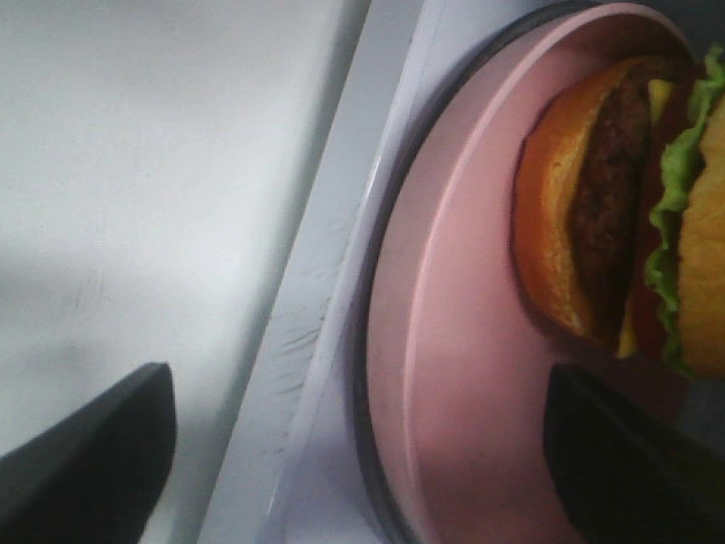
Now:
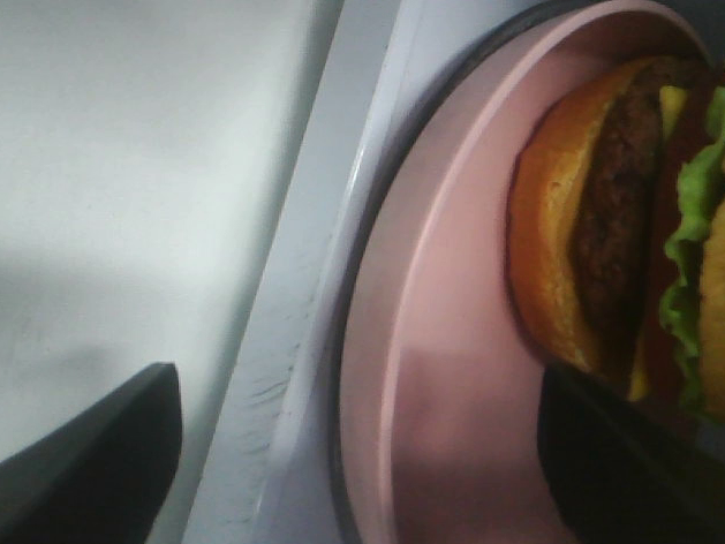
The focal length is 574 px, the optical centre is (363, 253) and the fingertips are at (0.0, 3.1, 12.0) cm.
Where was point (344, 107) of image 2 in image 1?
[370, 92]
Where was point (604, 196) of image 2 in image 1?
[599, 174]
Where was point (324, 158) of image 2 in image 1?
[351, 141]
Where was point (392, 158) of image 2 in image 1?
[412, 141]
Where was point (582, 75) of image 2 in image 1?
[582, 71]
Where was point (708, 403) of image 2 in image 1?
[686, 354]
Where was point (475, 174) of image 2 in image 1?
[485, 155]
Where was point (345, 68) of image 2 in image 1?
[372, 55]
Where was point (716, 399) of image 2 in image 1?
[693, 349]
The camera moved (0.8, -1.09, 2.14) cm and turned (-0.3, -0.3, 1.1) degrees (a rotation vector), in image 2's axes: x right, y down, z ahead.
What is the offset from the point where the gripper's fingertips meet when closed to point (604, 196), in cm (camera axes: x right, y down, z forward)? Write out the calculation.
Match in image 1: (599, 174)
Lens distortion: small
Without the rotation = (599, 174) rotated by (0.3, 0.3, -1.1) degrees = (601, 166)
Disparity in y = 166 - 196 = -30 px
Pixels from centre = 166 - 253 = -87 px
Depth = (focal length * move down - pixels from centre * move ahead) / disparity = (574 * (-1.09) - (-87) * 2.14) / (-30) = (-625.66 - (-186.18)) / (-30) = -439.48 / (-30) = 14.6 cm
Right of the camera = (x - centre x) * depth / focal length = (604 - 363) * 14.6 / 574 = 6.1 cm
Down from the camera = (y - centre y) * depth / focal length = (196 - 253) * 14.6 / 574 = -1.4 cm
Offset = (right, down, depth) - fingertips = (6.1, -1.4, 14.6) - (0.0, 3.1, 12.0) = (6.1, -4.5, 2.6) cm
Between the fingers? no
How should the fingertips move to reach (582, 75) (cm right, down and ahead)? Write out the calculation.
Match in image 1: (582, 71)
Lens distortion: small, but the point shifts too little to triangulate reliably
Depth ~ 18.3 cm
Right of the camera = (x - centre x) * depth / focal length = (582 - 363) * 18.3 / 574 = 7.0 cm
Down from the camera = (y - centre y) * depth / focal length = (75 - 253) * 18.3 / 574 = -5.7 cm
Offset = (right, down, depth) - fingertips = (7.0, -5.7, 18.3) - (0.0, 3.1, 12.0) = (7.0, -8.8, 6.3) cm
Between the fingers? no
